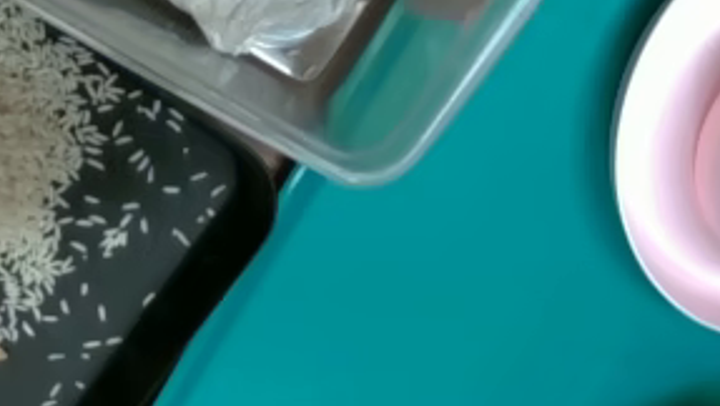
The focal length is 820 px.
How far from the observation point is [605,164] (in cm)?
35.3

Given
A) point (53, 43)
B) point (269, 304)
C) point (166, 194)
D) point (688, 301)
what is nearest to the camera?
point (53, 43)

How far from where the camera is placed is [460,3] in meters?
0.251

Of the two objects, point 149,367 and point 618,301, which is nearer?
point 149,367

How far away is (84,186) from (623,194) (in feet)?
0.702

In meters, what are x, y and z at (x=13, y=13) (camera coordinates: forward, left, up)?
(0.280, 0.124, 0.068)

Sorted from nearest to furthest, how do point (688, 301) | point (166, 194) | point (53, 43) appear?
point (53, 43) → point (166, 194) → point (688, 301)

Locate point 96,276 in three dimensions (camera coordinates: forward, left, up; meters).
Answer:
(0.317, 0.104, -0.029)

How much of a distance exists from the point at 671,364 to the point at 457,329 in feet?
0.357

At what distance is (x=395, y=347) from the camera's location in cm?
35.6

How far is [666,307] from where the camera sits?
382 mm

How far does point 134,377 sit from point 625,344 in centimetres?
21.9

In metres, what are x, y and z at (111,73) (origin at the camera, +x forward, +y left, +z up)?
(0.295, 0.092, 0.048)

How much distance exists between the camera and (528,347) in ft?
1.218

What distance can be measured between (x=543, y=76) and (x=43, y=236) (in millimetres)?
208

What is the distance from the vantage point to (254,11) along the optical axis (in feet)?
0.876

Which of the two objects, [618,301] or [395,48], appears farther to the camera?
[618,301]

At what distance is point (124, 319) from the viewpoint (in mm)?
325

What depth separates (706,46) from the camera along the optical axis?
0.335 meters

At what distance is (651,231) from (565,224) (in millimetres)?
34

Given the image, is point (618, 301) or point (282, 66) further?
point (618, 301)

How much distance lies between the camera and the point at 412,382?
36.3cm

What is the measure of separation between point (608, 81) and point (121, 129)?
0.198 metres
